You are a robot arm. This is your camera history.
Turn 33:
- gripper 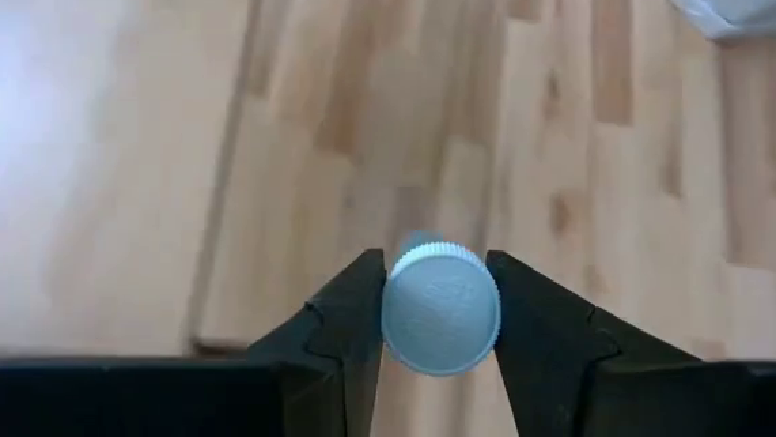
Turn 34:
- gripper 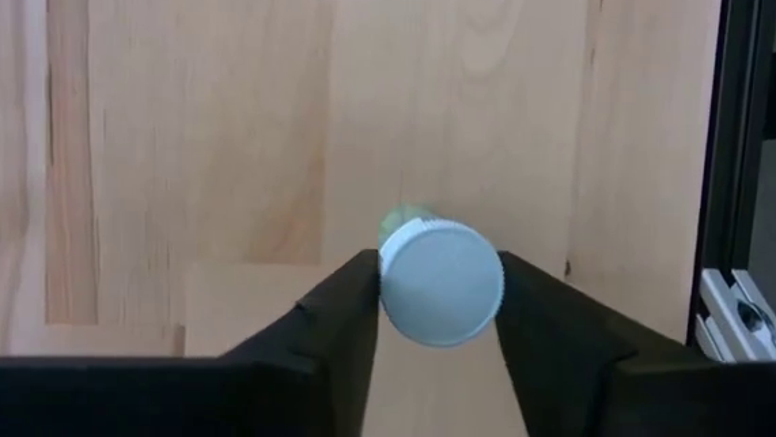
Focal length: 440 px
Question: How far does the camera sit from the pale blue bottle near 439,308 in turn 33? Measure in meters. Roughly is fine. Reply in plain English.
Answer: In camera coordinates, the pale blue bottle near 439,308 in turn 33 has a depth of 0.09 m.

